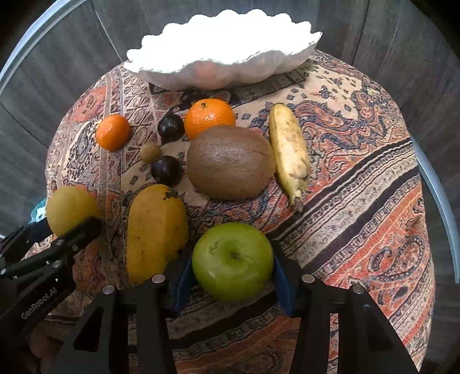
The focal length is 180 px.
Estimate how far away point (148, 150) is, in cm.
15.1
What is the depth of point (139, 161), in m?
0.168
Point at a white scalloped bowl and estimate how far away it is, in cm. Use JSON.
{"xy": [201, 78], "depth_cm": 14.0}
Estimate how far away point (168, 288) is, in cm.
7.1
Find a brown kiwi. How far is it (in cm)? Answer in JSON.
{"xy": [230, 162], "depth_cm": 10.8}
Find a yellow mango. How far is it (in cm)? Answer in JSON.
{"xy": [157, 230], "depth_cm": 10.5}
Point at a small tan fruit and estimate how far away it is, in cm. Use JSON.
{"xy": [150, 152], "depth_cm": 15.2}
